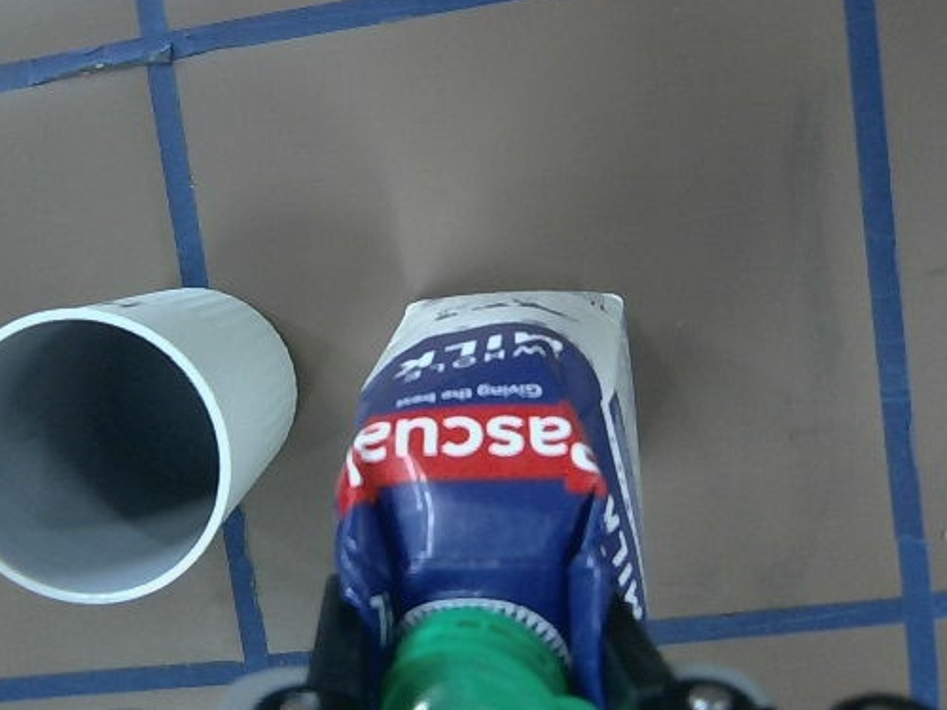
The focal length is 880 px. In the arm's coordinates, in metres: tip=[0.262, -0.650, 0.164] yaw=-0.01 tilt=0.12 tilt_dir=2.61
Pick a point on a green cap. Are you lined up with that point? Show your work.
Green cap: at (474, 692)
Going straight down, the gripper lands at: (470, 628)
Offset right in the image ≈ 0.002 m
Offset up in the image ≈ 0.004 m
Image right, in the arm's axes = (cos(yaw), sin(yaw)) = (cos(-0.01), sin(-0.01)) = (1.000, -0.010)
Image up, in the arm's axes = (-sin(yaw), cos(yaw)) = (0.010, 1.000)
Move = offset right · image right + offset up · image up = 0.002 · (1.000, -0.010) + 0.004 · (0.010, 1.000) = (0.002, 0.004) m
Goal = tip + move = (0.262, -0.650) + (0.002, 0.004) = (0.264, -0.646) m
Length of the move = √(0.002² + 0.004²) = 0.004 m
Lined up (within 0.02 m)? 0.004 < 0.02, so yes
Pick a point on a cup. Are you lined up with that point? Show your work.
Cup: at (105, 432)
Going straight down, the gripper lands at: (470, 628)
Offset right in the image ≈ -0.139 m
Offset up in the image ≈ 0.010 m
Image right, in the arm's axes = (cos(yaw), sin(yaw)) = (cos(-0.01), sin(-0.01)) = (1.000, -0.010)
Image up, in the arm's axes = (-sin(yaw), cos(yaw)) = (0.010, 1.000)
Move = offset right · image right + offset up · image up = -0.139 · (1.000, -0.010) + 0.010 · (0.010, 1.000) = (-0.139, 0.011) m
Goal = tip + move = (0.262, -0.650) + (-0.139, 0.011) = (0.123, -0.639) m
Length of the move = √((-0.139)² + 0.011²) = 0.139 m
Lined up (within 0.02 m)? 0.139 ≥ 0.02, so no
